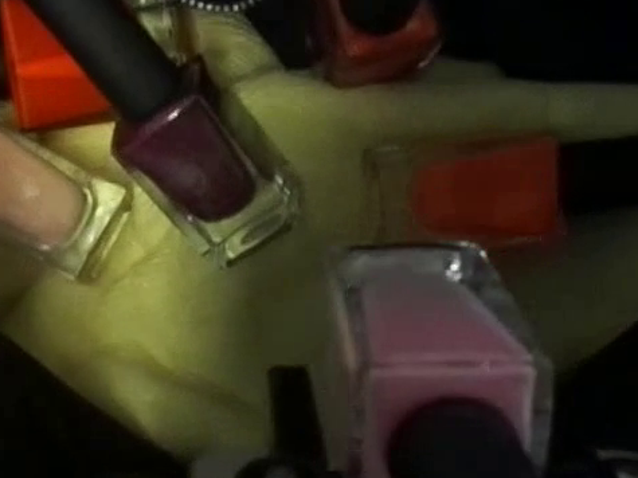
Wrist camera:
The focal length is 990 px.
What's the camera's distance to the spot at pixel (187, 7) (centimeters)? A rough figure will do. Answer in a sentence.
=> Measured from the camera, the spot at pixel (187, 7) is 23 cm away.
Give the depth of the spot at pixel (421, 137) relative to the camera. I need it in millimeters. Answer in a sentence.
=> Measured from the camera, the spot at pixel (421, 137) is 255 mm away.
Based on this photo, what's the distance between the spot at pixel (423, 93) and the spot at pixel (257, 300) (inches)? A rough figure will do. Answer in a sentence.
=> The spot at pixel (257, 300) lies at a distance from the spot at pixel (423, 93) of about 3 in.
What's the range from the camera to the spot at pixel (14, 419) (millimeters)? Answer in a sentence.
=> The camera is separated from the spot at pixel (14, 419) by 188 mm.
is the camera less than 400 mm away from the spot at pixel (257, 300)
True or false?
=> True
